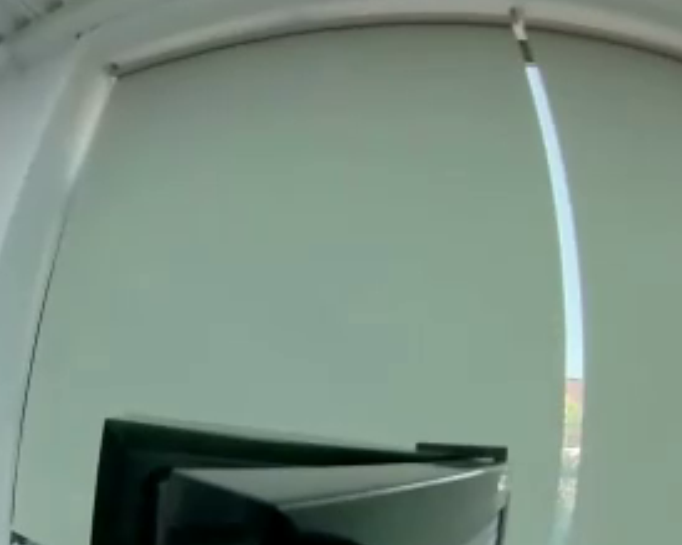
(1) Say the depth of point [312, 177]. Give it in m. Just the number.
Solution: 1.19
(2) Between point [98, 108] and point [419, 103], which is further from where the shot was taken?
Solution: point [98, 108]
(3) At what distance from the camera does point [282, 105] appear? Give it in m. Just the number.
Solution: 1.33
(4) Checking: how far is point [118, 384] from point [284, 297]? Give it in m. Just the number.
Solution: 0.60
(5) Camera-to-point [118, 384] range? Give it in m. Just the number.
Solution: 1.00
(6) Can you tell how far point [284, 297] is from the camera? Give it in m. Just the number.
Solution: 1.04
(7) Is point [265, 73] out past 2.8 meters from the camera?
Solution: no
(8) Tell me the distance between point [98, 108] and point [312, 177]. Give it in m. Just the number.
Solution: 1.18
